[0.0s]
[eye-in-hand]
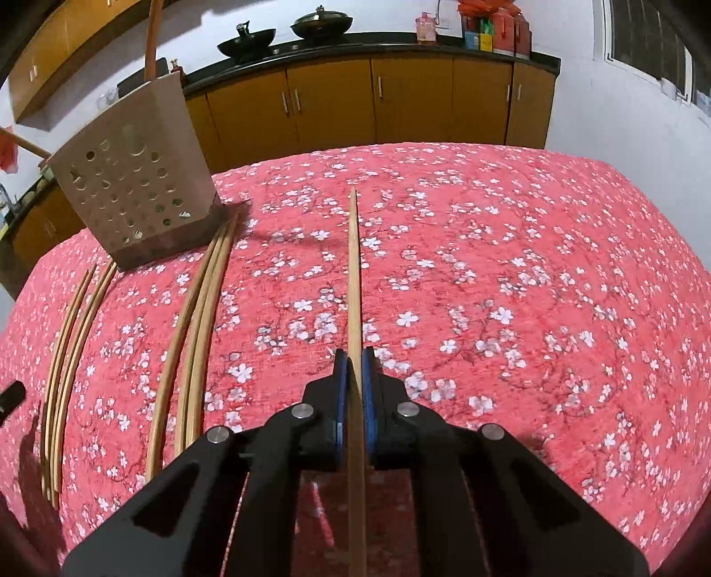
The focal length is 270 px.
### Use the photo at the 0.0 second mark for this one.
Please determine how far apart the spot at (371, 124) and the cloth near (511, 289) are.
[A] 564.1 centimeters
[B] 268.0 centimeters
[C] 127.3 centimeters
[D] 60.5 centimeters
[C]

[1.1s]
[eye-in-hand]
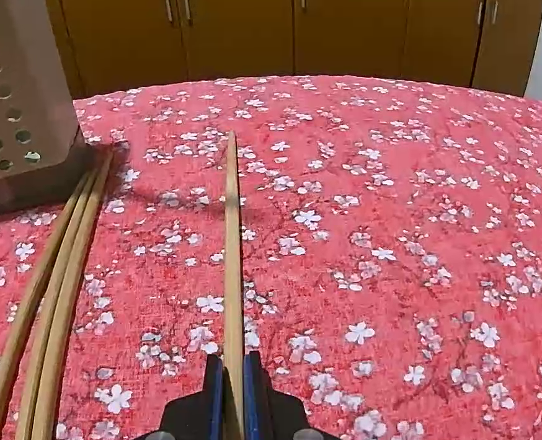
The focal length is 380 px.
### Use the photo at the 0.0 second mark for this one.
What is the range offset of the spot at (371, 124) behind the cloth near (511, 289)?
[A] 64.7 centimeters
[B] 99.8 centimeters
[B]

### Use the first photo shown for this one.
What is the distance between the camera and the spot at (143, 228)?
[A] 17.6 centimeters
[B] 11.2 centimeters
[A]

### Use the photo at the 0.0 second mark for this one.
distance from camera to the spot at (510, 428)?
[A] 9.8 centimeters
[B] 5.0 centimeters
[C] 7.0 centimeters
[A]

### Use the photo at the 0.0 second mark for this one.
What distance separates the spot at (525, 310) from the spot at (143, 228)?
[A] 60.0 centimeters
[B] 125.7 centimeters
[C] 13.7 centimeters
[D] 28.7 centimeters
[D]

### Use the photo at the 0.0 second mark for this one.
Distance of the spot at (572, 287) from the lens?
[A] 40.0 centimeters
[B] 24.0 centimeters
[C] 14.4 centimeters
[C]

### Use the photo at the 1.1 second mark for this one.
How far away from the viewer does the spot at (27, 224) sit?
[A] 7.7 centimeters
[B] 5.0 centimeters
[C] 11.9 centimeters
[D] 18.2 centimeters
[D]

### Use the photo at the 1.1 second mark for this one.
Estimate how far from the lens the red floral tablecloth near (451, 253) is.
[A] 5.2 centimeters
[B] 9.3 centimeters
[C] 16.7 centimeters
[C]

